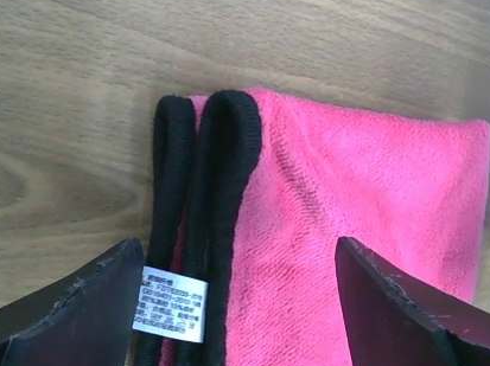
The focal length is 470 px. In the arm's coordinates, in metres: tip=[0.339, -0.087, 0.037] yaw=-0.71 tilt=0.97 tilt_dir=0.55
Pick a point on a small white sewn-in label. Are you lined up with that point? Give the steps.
Small white sewn-in label: at (170, 306)
Spot straight below the gripper: (223, 247)
Error right in the image ≈ -0.019 m
Error up in the image ≈ -0.019 m
Image right, in the arm's axes = (cos(yaw), sin(yaw)) = (cos(-0.71), sin(-0.71)) = (0.758, -0.652)
Image up, in the arm's axes = (-sin(yaw), cos(yaw)) = (0.652, 0.758)
Move = error right × image right + error up × image up = -0.019 × (0.758, -0.652) + (-0.019) × (0.652, 0.758) = (-0.027, -0.002) m
New position = tip + move = (0.339, -0.087) + (-0.027, -0.002) = (0.312, -0.089) m
Length of the move = √((-0.027)² + (-0.002)²) = 0.027 m
Lined up (within 0.02 m)? 0.027 ≥ 0.02, so no
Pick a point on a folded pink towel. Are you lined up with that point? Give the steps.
Folded pink towel: at (357, 216)
Spot straight below the gripper: (223, 247)
Error right in the image ≈ 0.059 m
Error up in the image ≈ 0.010 m
Image right, in the arm's axes = (cos(yaw), sin(yaw)) = (cos(-0.71), sin(-0.71)) = (0.758, -0.652)
Image up, in the arm's axes = (-sin(yaw), cos(yaw)) = (0.652, 0.758)
Move = error right × image right + error up × image up = 0.059 × (0.758, -0.652) + 0.010 × (0.652, 0.758) = (0.051, -0.031) m
New position = tip + move = (0.339, -0.087) + (0.051, -0.031) = (0.390, -0.118) m
Length of the move = √(0.051² + (-0.031)²) = 0.060 m
Lined up (within 0.02 m)? 0.060 ≥ 0.02, so no
